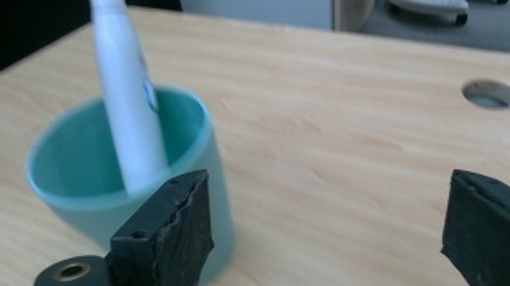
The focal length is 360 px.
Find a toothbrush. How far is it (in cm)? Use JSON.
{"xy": [125, 96], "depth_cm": 17.1}
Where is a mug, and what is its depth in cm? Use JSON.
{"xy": [104, 176], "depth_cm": 21.1}
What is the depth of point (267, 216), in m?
0.256
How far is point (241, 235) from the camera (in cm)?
24.6
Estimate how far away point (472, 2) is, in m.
1.863
